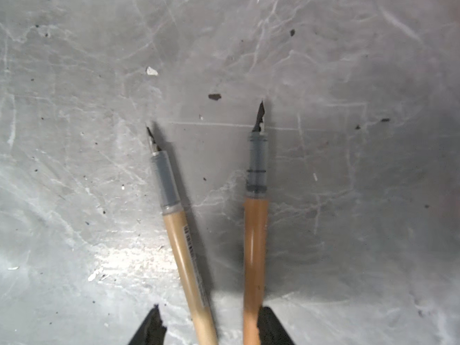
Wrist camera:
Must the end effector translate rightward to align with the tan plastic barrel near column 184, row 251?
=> No
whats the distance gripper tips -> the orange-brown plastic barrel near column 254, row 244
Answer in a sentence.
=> The separation between the fingertips and the orange-brown plastic barrel near column 254, row 244 measures 40 millimeters.
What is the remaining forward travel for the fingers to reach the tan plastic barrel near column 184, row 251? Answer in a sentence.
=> The axial distance from the jaws to the tan plastic barrel near column 184, row 251 is 35 millimeters.
